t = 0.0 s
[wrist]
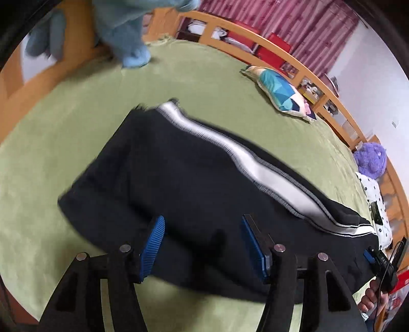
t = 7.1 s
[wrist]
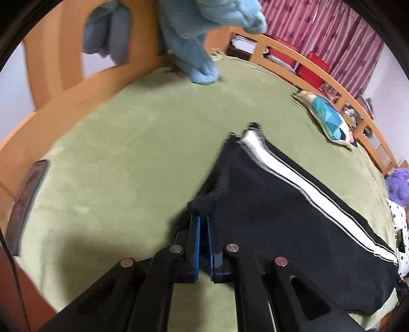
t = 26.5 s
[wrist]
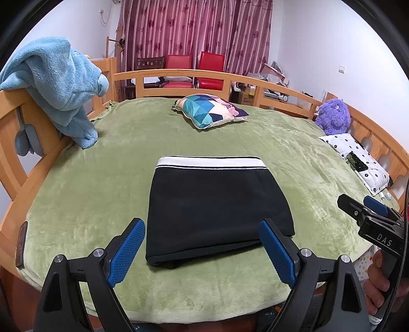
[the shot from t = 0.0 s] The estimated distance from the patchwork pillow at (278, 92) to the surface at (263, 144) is 0.350 meters.
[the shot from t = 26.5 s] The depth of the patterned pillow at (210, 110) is 0.730 meters.
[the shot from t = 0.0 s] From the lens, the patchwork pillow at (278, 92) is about 0.503 meters away.
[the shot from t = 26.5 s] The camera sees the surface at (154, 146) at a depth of 0.584 meters.
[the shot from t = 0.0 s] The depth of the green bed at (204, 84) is 0.414 meters.
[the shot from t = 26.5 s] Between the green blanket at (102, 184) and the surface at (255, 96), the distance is 1.223 meters.
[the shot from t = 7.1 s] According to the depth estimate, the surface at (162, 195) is 0.176 meters from the camera.
